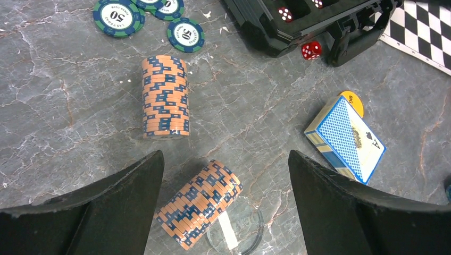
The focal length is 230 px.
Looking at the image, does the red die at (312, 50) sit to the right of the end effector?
yes
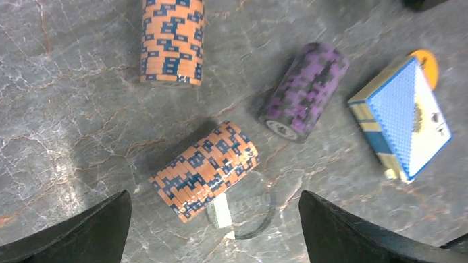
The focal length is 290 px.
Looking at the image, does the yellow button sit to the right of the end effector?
yes
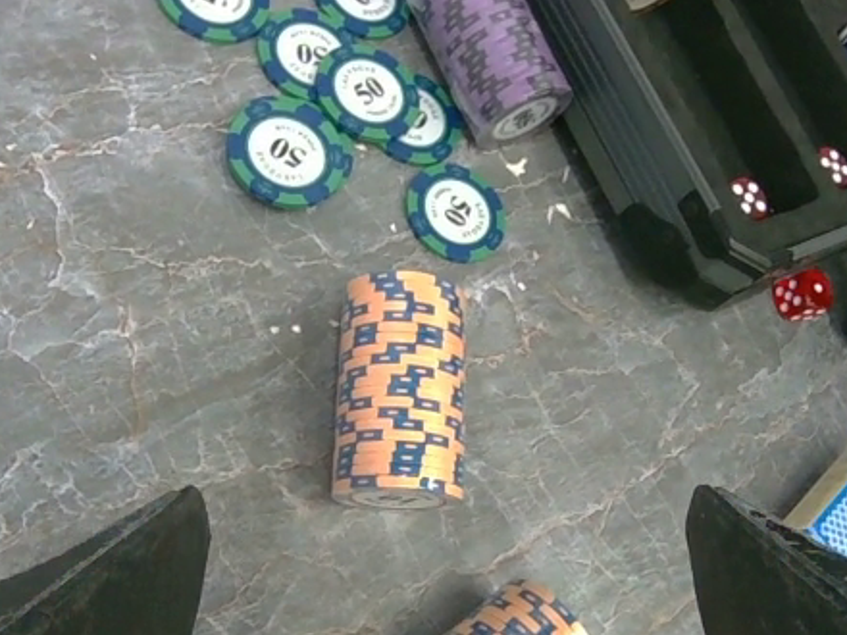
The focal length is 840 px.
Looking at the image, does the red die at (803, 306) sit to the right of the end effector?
yes
